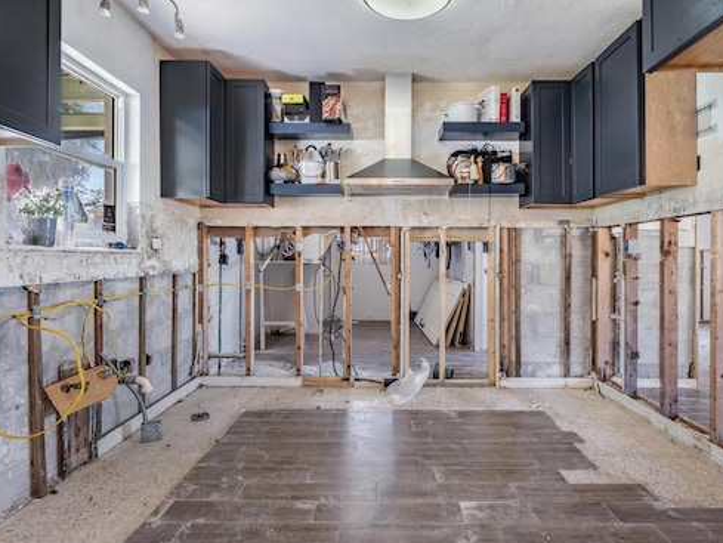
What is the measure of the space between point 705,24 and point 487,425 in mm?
2943

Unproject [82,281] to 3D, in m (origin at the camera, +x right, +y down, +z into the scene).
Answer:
(-1.78, 0.07, 2.90)

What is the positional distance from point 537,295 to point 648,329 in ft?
4.05

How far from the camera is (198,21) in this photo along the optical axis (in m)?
3.35

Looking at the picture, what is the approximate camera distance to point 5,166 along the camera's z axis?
7.69ft

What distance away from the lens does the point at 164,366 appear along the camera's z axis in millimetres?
4054

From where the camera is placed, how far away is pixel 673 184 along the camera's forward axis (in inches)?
113

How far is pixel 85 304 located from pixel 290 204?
2223mm

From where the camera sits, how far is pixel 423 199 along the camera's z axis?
14.9 feet

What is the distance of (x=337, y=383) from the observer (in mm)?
4609

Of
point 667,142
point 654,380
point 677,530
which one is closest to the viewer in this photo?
point 677,530

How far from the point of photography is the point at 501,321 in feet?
15.0

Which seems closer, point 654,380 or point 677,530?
point 677,530

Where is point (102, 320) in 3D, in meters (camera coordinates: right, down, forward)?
(-1.78, 0.34, 3.13)

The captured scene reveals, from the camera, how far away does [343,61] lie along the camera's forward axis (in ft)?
13.0

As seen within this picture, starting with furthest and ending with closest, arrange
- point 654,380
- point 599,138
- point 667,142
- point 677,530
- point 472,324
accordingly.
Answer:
point 472,324 → point 654,380 → point 599,138 → point 667,142 → point 677,530

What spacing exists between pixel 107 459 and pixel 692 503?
11.9ft

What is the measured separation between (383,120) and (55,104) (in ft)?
10.1

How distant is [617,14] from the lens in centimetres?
307

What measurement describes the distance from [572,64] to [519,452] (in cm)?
344

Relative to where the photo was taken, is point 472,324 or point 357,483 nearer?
point 357,483

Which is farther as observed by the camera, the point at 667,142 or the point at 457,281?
the point at 457,281

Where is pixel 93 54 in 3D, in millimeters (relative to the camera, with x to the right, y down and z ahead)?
(-1741, -1425, 2941)
